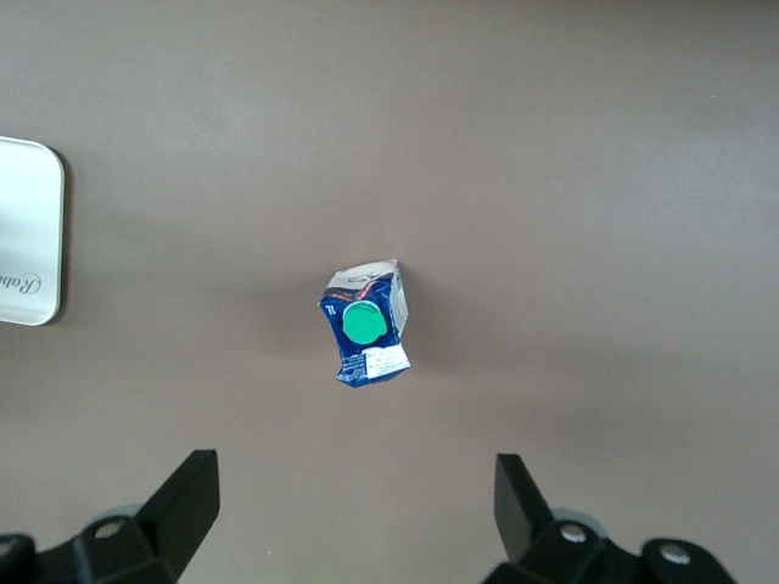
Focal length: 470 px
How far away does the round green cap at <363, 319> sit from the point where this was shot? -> 36.7 centimetres
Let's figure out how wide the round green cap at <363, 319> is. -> 3.3 centimetres
